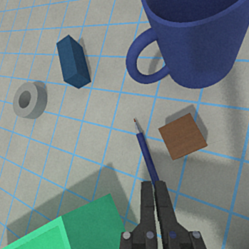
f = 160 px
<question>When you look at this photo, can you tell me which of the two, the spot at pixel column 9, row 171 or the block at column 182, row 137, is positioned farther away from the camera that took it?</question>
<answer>The spot at pixel column 9, row 171.</answer>
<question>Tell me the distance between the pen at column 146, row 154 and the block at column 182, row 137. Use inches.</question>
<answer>Approx. 2.1 inches.</answer>
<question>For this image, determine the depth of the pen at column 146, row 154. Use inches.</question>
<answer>Approx. 7.3 inches.</answer>
